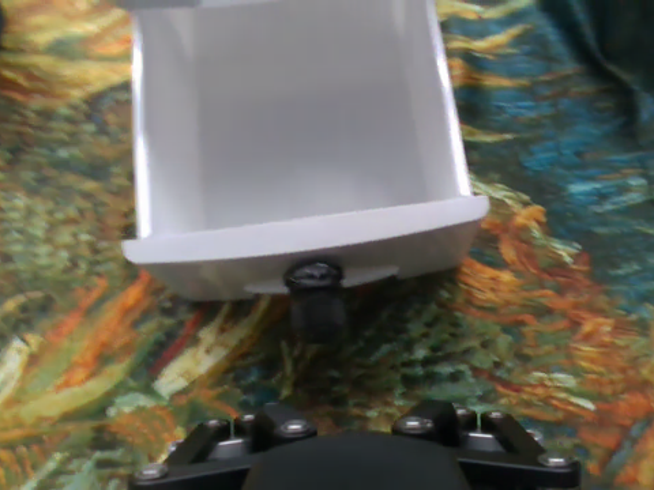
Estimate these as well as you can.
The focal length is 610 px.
Estimate how far from the lens the drawer @ [293, 123] is.
A) 589mm
B) 270mm
C) 183mm
D) 399mm
-> D
Estimate the camera's range to point [639, 230].
A) 574mm
B) 363mm
-> B
Find the depth of point [237, 366].
A) 605mm
B) 355mm
-> B
Camera distance of point [606, 354]?
A) 2669mm
B) 1343mm
C) 340mm
D) 676mm
-> C
